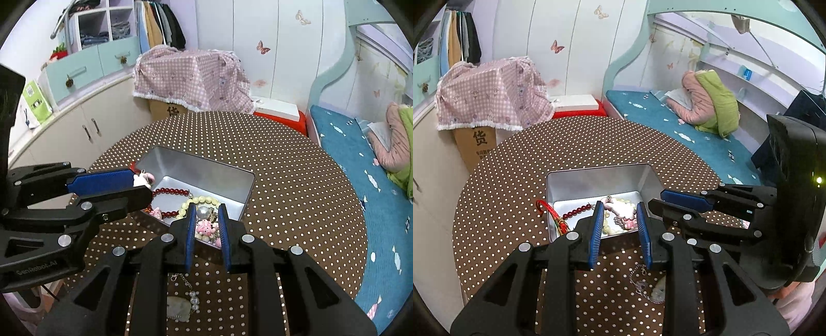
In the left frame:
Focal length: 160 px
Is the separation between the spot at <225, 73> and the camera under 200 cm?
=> Yes.
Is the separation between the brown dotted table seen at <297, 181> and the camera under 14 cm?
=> No.
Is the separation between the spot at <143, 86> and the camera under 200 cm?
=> Yes.
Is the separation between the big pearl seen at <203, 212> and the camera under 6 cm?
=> No.
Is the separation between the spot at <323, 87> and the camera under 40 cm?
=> No.
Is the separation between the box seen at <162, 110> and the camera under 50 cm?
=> No.
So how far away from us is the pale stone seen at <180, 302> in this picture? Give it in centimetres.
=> 12.4 cm.
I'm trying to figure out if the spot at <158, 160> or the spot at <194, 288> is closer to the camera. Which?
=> The spot at <194, 288>.
